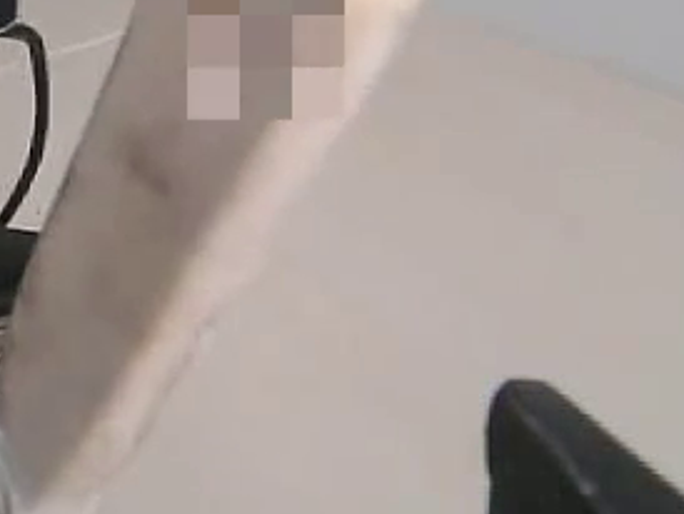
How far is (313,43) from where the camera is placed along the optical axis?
0.106 metres

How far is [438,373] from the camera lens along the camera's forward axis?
0.503 meters

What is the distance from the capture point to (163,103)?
0.123 meters

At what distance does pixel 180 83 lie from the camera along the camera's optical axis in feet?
0.393

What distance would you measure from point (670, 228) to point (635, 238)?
1.7 centimetres

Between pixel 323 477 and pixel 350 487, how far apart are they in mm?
11

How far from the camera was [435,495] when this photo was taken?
44.7 cm

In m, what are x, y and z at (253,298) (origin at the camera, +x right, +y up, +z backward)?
(-0.040, -0.019, -0.559)

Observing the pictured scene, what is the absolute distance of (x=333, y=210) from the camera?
618 millimetres

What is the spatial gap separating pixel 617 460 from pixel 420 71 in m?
0.657

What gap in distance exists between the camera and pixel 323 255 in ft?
1.913

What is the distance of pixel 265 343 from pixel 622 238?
6.64 inches

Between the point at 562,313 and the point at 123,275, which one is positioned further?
the point at 562,313

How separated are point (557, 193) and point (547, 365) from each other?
13.2cm

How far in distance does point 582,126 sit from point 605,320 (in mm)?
172

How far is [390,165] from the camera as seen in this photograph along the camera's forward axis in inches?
25.64

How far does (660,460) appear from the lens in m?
0.453

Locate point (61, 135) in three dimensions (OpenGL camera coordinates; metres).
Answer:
(-0.169, 0.072, -0.727)

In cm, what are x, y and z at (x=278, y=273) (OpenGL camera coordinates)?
(-2.9, -0.8, -57.5)
